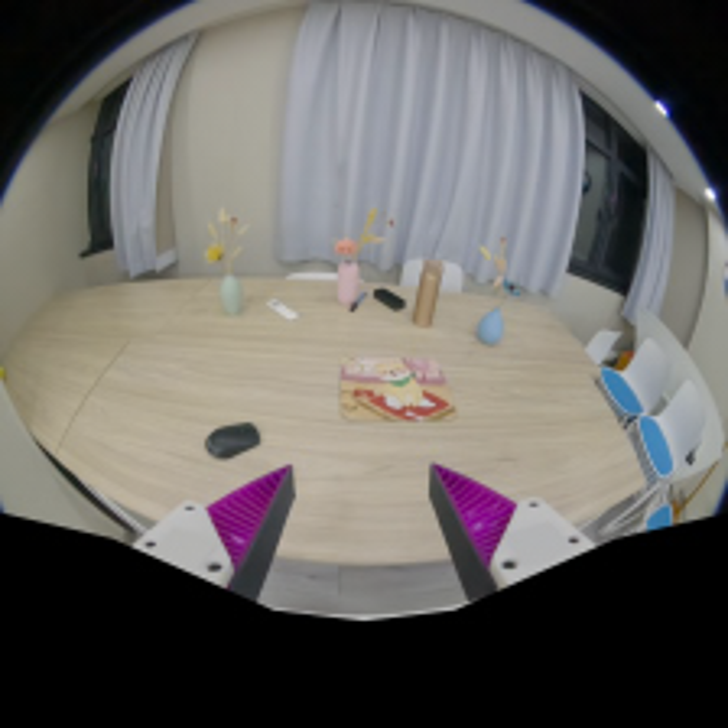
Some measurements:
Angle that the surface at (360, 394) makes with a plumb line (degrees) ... 90 deg
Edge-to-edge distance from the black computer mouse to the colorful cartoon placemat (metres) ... 0.180 meters
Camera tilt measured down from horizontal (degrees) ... 39 deg
